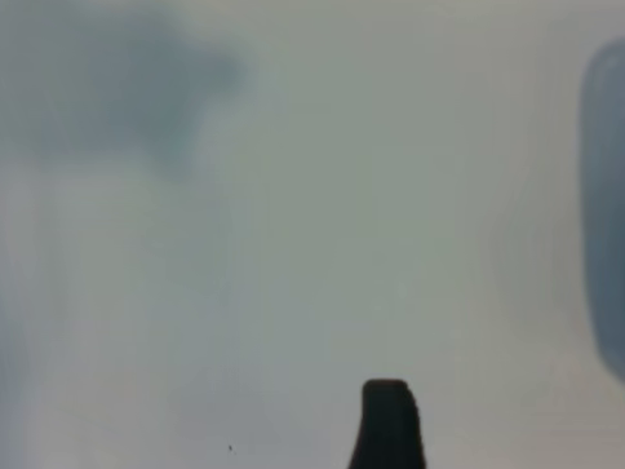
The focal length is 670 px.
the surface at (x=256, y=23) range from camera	37.1 centimetres
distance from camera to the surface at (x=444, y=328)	37.9 centimetres
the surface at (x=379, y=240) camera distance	37.6 centimetres
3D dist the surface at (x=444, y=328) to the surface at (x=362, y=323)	4.7 centimetres
